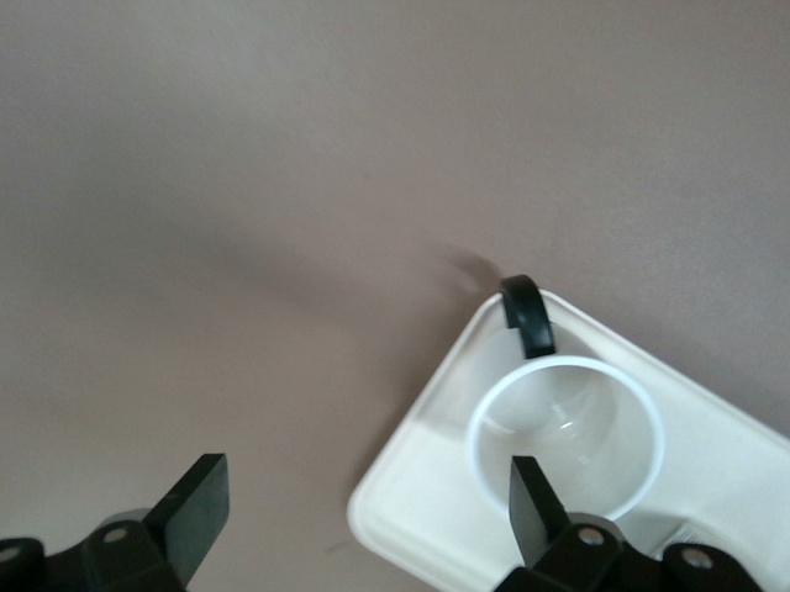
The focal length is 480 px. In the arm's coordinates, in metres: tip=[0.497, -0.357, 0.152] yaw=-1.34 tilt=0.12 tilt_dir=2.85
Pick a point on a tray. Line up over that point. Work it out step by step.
Tray: at (720, 492)
Going straight down, the gripper lands at: (397, 350)
Offset right in the picture ≈ 0.217 m
Offset up in the picture ≈ -0.100 m
Picture right, in the arm's axes = (cos(yaw), sin(yaw)) = (cos(-1.34), sin(-1.34)) = (0.229, -0.973)
Picture up, in the arm's axes = (-sin(yaw), cos(yaw)) = (0.973, 0.229)
Move = offset right × picture right + offset up × picture up = 0.217 × (0.229, -0.973) + (-0.100) × (0.973, 0.229) = (-0.048, -0.234) m
Target = tip + move = (0.497, -0.357) + (-0.048, -0.234) = (0.449, -0.591) m
Distance to move = √((-0.048)² + (-0.234)²) = 0.239 m
Lined up already (within 0.02 m)? 0.239 ≥ 0.02, so no
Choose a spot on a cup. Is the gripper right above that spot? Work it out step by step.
Cup: at (572, 412)
Going straight down, the gripper lands at: (397, 350)
Offset right in the picture ≈ 0.115 m
Offset up in the picture ≈ -0.041 m
Picture right, in the arm's axes = (cos(yaw), sin(yaw)) = (cos(-1.34), sin(-1.34)) = (0.229, -0.973)
Picture up, in the arm's axes = (-sin(yaw), cos(yaw)) = (0.973, 0.229)
Move = offset right × picture right + offset up × picture up = 0.115 × (0.229, -0.973) + (-0.041) × (0.973, 0.229) = (-0.014, -0.121) m
Target = tip + move = (0.497, -0.357) + (-0.014, -0.121) = (0.483, -0.478) m
Distance to move = √((-0.014)² + (-0.121)²) = 0.122 m
Lined up (within 0.02 m)? 0.122 ≥ 0.02, so no
